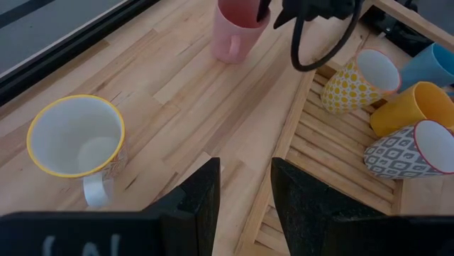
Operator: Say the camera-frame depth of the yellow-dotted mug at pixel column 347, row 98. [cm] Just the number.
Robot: 39.0
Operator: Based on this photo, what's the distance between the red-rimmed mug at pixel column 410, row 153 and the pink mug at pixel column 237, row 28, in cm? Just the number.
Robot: 31.8
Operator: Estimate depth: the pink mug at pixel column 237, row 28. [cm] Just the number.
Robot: 34.3
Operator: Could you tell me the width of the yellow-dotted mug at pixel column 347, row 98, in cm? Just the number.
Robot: 7.8
